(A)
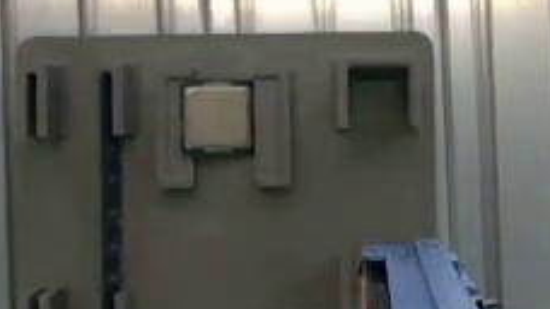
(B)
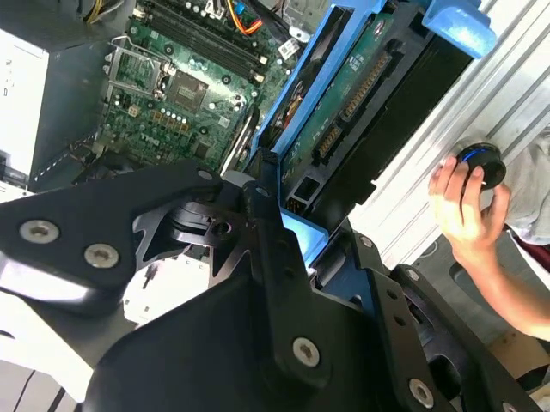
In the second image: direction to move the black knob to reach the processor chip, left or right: left
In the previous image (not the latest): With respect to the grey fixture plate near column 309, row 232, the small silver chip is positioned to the left in the frame.
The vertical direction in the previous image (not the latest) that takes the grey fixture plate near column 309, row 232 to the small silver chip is up.
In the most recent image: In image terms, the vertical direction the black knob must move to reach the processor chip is up.
